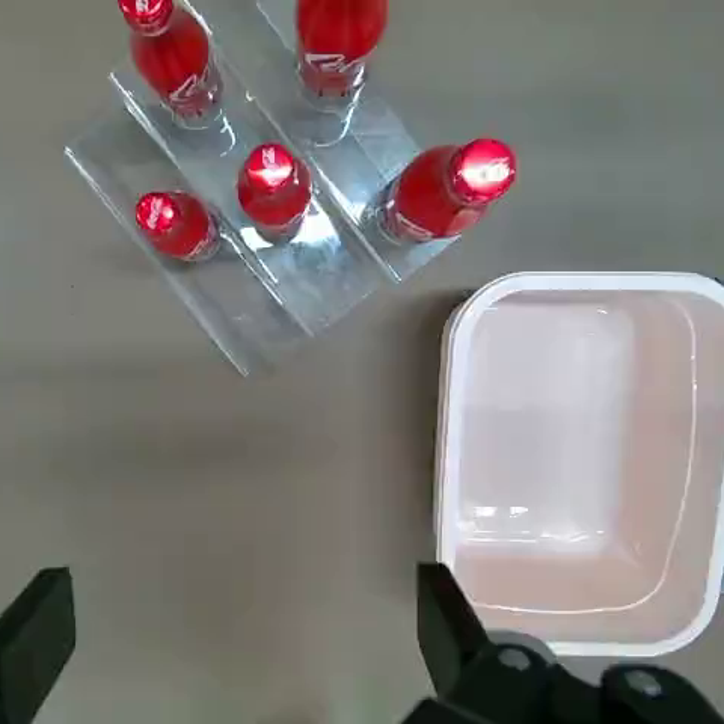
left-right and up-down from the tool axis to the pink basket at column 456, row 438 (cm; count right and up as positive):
(+15.1, -4.4)
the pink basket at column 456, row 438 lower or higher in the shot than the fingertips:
higher
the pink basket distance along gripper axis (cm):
32.4
